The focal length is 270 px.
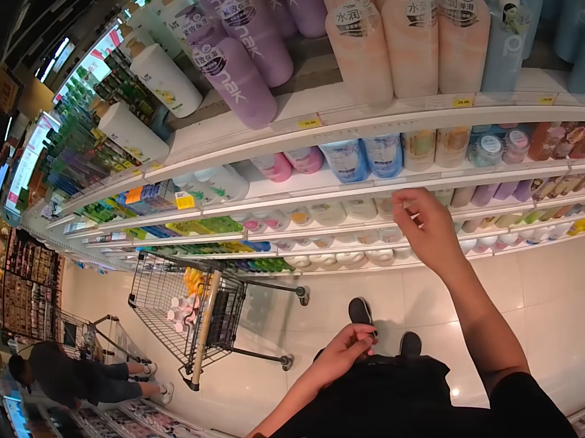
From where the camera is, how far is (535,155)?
0.494m

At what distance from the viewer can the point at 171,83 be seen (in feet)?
1.721

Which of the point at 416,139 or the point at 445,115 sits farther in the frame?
the point at 416,139

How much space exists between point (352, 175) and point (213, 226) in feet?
2.328

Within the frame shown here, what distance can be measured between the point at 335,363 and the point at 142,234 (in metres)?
1.404

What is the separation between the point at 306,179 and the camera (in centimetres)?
77.3

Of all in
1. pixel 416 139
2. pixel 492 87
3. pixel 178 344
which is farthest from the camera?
pixel 178 344

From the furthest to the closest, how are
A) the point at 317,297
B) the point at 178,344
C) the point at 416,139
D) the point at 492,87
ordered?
1. the point at 317,297
2. the point at 178,344
3. the point at 416,139
4. the point at 492,87

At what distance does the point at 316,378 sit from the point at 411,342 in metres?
1.323

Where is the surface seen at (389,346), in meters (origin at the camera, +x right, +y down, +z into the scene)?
(0.588, 0.835, 1.501)

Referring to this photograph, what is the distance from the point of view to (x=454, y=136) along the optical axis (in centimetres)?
51.4

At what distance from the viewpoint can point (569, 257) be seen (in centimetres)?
95.1

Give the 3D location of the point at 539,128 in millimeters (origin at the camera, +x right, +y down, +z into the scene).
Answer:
(648, -243, 449)

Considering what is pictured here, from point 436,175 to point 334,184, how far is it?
0.277m

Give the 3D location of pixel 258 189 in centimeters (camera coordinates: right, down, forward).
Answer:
(-10.7, -9.1, 83.3)

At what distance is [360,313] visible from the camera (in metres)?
1.591

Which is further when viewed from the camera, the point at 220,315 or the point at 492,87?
the point at 220,315

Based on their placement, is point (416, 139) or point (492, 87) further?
point (416, 139)

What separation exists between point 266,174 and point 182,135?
27.1cm

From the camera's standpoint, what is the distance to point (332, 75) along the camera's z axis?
0.506m

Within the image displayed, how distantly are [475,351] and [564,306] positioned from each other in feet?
5.511

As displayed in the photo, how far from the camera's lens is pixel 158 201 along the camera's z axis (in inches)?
34.85

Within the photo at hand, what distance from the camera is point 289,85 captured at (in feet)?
1.713
